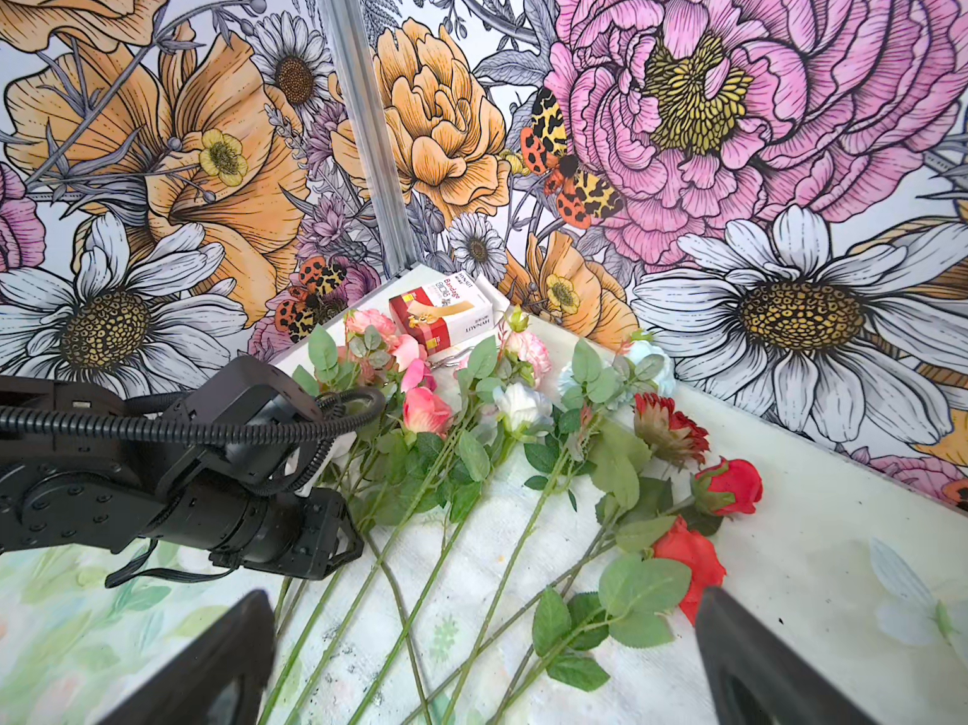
Would a sideways shift to the camera's right take the gripper toward or away from the maroon bloom? Format: JSON -> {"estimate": "toward"}
Which side of the white rose at column 520, row 403, right or left from the camera's view, can a gripper come in from sideways with no risk of bumping the maroon bloom? Format: JSON -> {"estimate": "left"}
